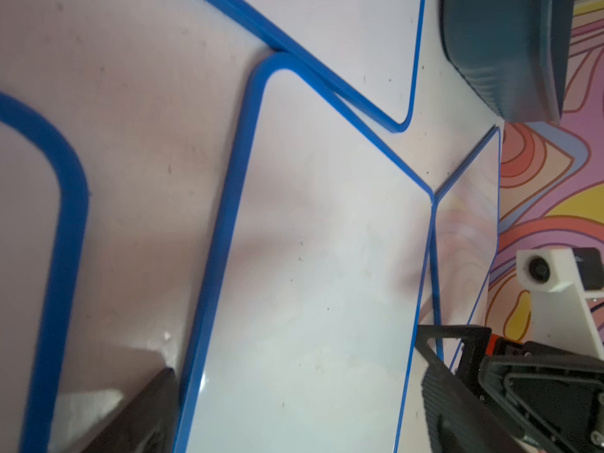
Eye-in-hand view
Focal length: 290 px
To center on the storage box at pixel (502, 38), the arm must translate right.
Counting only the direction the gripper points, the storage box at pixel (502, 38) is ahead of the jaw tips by 19.3 cm.
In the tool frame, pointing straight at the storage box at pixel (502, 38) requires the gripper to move up.
